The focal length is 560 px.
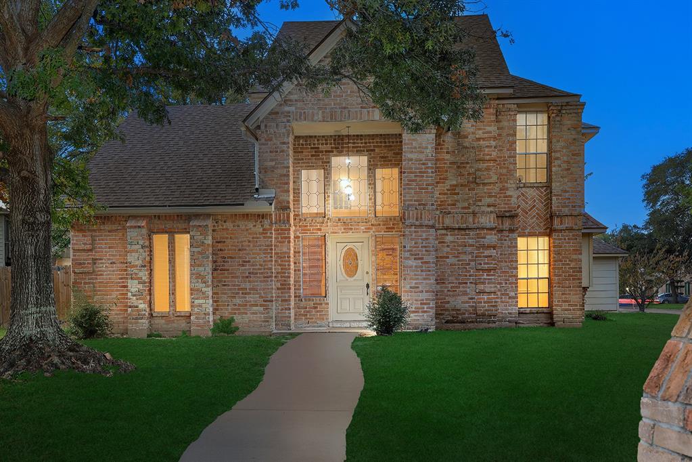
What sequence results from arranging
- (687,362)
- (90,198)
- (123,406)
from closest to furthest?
(687,362) → (123,406) → (90,198)

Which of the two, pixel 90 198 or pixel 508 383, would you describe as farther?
pixel 90 198

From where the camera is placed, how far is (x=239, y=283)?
49.2 feet

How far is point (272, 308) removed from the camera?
14.8m

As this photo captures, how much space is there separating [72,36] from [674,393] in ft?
33.9

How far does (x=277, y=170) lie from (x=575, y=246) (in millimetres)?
8654

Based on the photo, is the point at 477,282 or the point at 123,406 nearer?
the point at 123,406

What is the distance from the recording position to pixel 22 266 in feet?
31.2

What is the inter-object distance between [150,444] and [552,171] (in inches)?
528

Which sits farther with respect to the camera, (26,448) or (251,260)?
(251,260)

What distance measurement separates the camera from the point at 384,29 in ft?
30.1

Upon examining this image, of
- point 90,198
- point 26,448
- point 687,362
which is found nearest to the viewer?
point 687,362

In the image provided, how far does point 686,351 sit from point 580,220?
1428 cm

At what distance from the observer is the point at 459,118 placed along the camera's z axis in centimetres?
1085

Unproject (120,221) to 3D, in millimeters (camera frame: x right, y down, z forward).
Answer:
(-6243, -253, 15414)

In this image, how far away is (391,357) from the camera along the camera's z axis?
10656 millimetres

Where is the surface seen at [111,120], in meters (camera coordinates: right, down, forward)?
(-5.68, -2.66, 13.46)

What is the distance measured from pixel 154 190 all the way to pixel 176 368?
736 cm

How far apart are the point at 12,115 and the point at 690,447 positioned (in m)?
10.4

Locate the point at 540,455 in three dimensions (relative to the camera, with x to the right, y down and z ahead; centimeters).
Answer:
(193, 223, 552)

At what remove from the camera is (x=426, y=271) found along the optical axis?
1462 cm

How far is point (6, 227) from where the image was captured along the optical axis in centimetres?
2519

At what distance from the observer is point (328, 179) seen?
52.5ft
